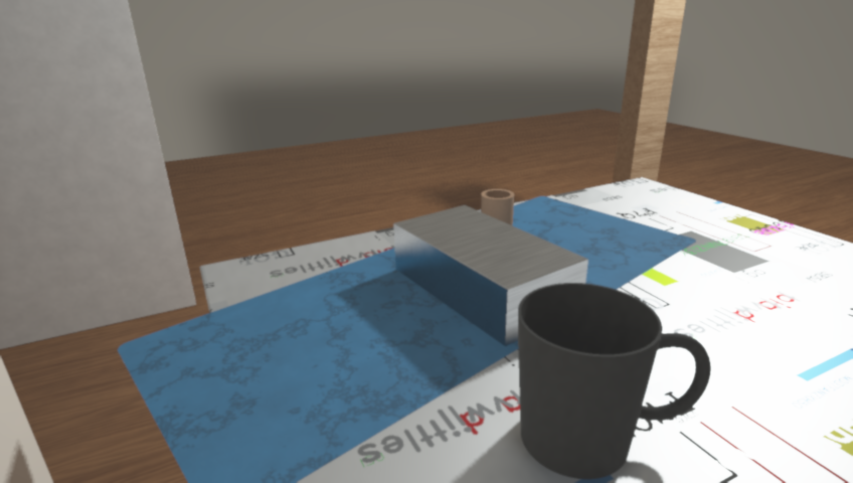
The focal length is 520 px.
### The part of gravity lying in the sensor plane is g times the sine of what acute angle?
Roughly 67°

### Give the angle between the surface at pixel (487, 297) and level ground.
Roughly 90°

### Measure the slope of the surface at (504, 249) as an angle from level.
Roughly 0°

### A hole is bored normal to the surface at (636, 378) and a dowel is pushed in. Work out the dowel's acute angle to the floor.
Roughly 4°

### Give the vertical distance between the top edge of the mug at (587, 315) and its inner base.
Roughly 4.0 inches

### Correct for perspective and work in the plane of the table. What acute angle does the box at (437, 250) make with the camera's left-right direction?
Roughly 56°

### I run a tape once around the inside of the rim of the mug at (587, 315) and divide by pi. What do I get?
Roughly 3.4 inches

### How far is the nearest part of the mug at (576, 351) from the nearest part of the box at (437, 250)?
Roughly 3.0 inches

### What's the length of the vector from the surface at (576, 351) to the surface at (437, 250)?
Roughly 10.3 inches

